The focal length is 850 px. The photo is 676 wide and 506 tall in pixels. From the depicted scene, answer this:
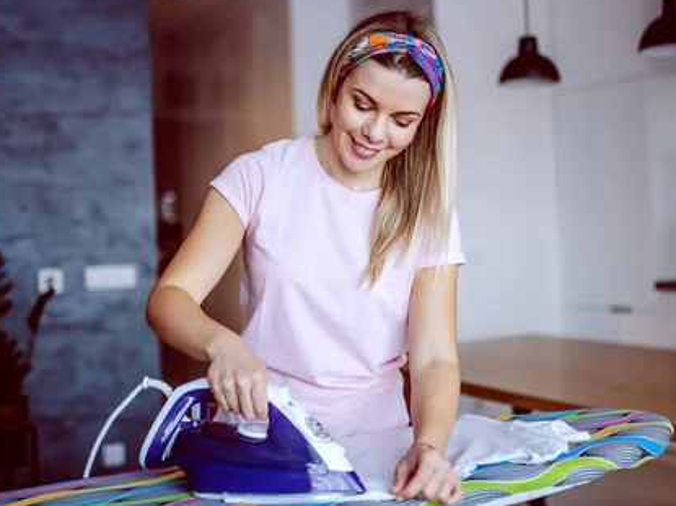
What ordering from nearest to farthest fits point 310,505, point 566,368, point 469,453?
point 310,505
point 469,453
point 566,368

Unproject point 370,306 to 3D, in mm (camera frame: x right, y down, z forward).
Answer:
(51, 83, 1320)

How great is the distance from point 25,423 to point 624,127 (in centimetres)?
314

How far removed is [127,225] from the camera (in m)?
3.43

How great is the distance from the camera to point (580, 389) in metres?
2.18

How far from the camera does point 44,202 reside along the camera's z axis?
3303mm

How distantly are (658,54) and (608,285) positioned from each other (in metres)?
1.80

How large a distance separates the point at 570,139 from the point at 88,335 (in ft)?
9.11

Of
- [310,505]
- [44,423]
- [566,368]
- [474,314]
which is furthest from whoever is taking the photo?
[474,314]

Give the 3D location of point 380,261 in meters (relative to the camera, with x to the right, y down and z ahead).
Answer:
(0.07, 0.01, 1.31)

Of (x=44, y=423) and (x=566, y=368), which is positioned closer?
(x=566, y=368)

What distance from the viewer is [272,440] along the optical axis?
1.03 m

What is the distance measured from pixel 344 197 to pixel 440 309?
23cm

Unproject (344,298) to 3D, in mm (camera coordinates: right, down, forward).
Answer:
(10, 70, 1311)

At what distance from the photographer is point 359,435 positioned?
4.35 feet

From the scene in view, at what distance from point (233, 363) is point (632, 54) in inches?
146

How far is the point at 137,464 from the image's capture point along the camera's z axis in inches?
138

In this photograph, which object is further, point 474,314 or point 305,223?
point 474,314

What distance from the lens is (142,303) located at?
346 centimetres

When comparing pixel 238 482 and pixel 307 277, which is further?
pixel 307 277

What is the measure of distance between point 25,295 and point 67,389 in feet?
1.34

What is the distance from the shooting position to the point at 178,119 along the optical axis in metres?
6.81

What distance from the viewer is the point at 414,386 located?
1.31 meters
